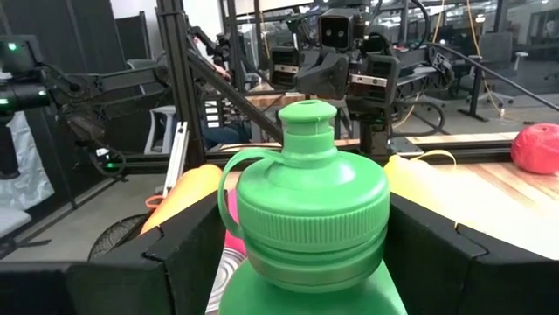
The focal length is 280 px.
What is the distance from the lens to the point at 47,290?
3.6 cm

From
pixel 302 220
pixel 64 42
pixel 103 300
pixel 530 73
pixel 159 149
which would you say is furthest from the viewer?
pixel 530 73

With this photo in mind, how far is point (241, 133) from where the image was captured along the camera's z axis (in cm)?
181.9

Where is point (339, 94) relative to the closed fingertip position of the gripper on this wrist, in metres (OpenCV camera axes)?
(0.070, -0.100, 0.268)

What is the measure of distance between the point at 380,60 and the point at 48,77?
1.979 ft

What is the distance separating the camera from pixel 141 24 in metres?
3.281

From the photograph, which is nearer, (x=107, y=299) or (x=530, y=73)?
(x=107, y=299)

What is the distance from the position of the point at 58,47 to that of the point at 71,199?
124.4cm

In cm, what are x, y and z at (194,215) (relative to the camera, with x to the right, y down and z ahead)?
(-2.4, 1.7, 8.0)

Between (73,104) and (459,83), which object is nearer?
(73,104)

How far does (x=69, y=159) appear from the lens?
2.372 metres

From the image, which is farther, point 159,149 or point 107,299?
point 159,149

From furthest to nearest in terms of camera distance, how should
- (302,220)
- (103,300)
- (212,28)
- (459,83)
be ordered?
1. (459,83)
2. (212,28)
3. (302,220)
4. (103,300)

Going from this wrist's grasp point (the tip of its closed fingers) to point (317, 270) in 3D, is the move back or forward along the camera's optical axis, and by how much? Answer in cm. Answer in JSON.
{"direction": "back", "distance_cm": 2.9}

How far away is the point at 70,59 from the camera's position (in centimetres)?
240.9

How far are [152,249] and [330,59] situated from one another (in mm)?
350

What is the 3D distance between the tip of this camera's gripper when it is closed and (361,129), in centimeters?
46.0

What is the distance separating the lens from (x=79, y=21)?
251.6 cm

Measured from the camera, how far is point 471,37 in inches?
147.80

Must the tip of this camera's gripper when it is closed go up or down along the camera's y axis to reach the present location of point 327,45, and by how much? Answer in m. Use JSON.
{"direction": "up", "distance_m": 0.171}

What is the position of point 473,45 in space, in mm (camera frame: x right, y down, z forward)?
(2619, -1478, 3780)

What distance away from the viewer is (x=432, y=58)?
59.4 cm

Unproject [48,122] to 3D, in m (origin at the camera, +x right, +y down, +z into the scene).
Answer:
(-1.788, -0.266, 2.190)

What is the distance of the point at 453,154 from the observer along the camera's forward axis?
537mm

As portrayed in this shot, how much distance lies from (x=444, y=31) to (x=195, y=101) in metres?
4.297

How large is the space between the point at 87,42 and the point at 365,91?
3072mm

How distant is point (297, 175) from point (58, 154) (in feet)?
9.265
